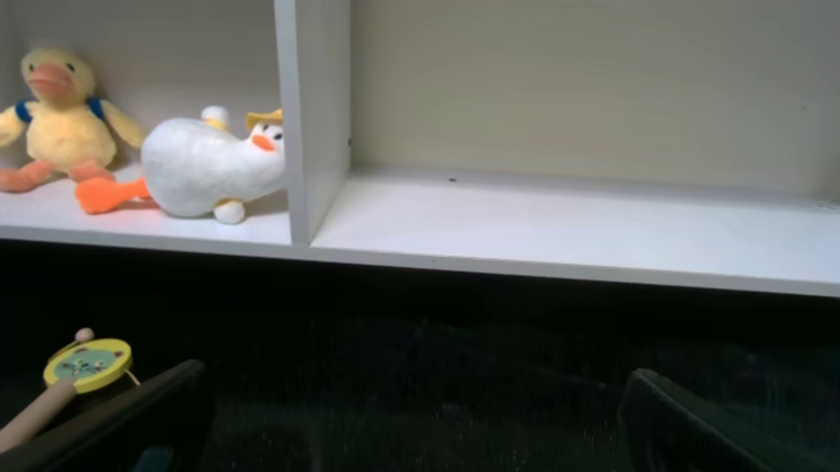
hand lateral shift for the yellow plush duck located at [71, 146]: Left: 12.3 inches.
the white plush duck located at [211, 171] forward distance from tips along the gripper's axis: 8.8 inches.
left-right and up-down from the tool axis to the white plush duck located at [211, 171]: Left: 6.1 inches, down: 1.2 inches.
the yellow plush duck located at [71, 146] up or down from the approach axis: Down.
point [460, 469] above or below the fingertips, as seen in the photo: Below.
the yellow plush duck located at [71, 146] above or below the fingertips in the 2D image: Above.
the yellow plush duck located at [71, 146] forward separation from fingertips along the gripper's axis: 11.6 inches.
